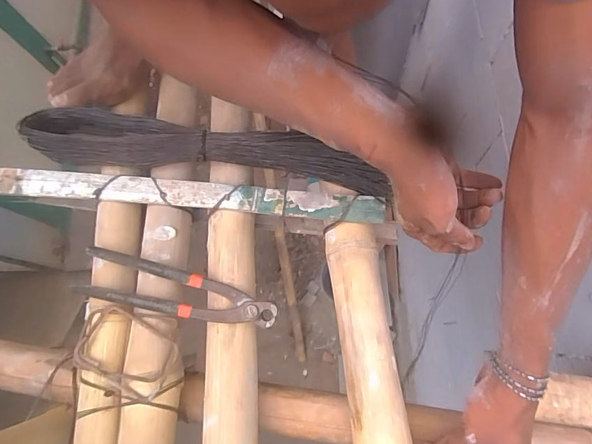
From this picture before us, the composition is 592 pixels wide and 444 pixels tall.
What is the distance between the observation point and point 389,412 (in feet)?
1.344

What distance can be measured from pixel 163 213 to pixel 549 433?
508mm

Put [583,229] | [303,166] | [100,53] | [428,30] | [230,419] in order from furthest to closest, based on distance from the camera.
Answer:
1. [428,30]
2. [100,53]
3. [303,166]
4. [230,419]
5. [583,229]

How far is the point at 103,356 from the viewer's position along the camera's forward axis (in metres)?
0.444

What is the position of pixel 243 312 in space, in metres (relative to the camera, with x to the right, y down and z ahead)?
(-0.053, 0.093, 0.431)

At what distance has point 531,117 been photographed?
30.1 centimetres

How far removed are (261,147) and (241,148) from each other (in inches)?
0.94

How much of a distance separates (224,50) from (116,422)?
0.375 m

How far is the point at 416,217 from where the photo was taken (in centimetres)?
33.7

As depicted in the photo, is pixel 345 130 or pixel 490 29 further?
pixel 490 29

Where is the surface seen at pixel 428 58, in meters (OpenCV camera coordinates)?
(0.460, -0.567, 1.356)

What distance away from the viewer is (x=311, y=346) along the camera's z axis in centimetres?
258.8

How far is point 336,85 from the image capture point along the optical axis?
32.6 centimetres

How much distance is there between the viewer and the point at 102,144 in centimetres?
47.7

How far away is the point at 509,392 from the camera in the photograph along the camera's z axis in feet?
1.217

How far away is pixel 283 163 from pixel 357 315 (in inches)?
7.47

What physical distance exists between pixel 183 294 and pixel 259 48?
28.7cm

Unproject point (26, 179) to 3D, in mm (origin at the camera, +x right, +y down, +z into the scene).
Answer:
(-319, -52, 509)

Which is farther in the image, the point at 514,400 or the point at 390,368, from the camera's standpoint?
the point at 390,368

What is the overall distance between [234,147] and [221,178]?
0.043 metres

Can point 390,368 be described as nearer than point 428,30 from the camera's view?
Yes

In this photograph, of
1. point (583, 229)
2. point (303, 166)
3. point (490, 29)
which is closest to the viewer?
point (583, 229)

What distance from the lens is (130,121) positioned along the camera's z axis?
0.490 metres
